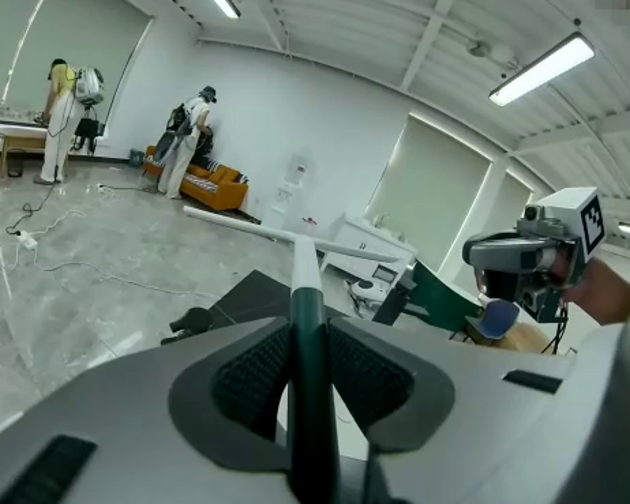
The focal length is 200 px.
What's the camera's distance to the spot at pixel (146,233) (m)? -> 1.72
The spot at pixel (239,284) is how far from the camera (m)? -> 0.57
I'd like the distance from the camera to the spot at pixel (235,297). In m, please. -> 0.51
Does the camera see the spot at pixel (394,83) from a shorter distance than the spot at pixel (454,263)? (Y/N) -> Y
the depth at the spot at pixel (430,241) (m)? -> 3.20
Checking: how far is the spot at pixel (227,124) from my camera right now (m)? -> 2.98
Can you measure the spot at pixel (430,241) to the spot at pixel (227,124) (m)? -> 4.05
